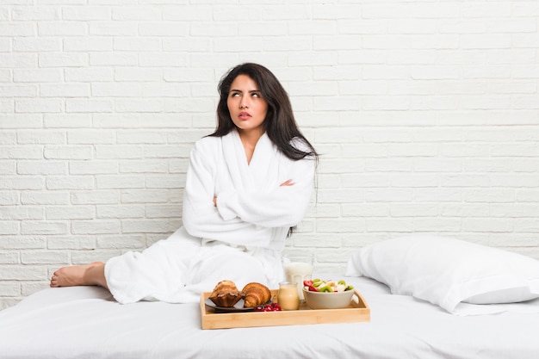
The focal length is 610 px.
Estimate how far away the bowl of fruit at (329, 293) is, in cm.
204.9
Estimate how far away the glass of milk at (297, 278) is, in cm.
225.8
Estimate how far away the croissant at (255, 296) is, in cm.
206.4
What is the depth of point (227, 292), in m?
2.025
